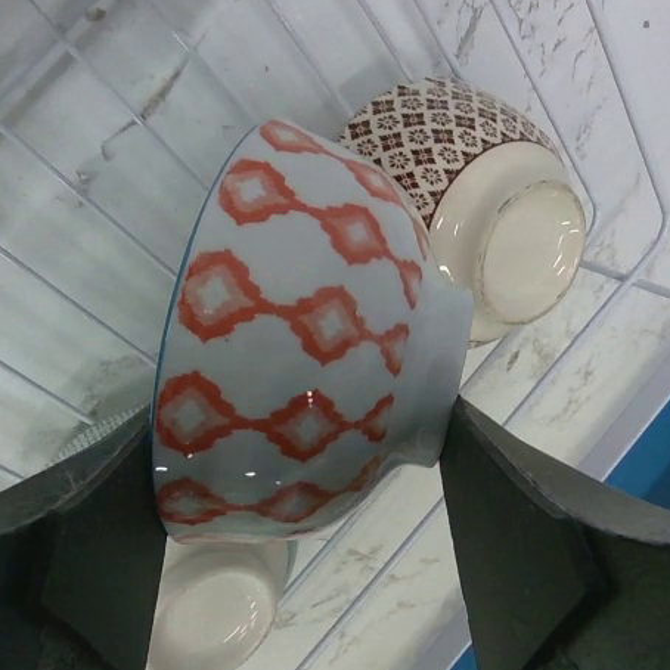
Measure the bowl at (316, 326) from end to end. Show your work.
Real span ≈ 8.9 cm
Edges: (270, 540), (355, 156)
Span in pixels = √((355 - 270)² + (540 - 156)²) = 393 px
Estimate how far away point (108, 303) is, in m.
0.223
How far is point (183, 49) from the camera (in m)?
0.206
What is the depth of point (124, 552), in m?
0.100
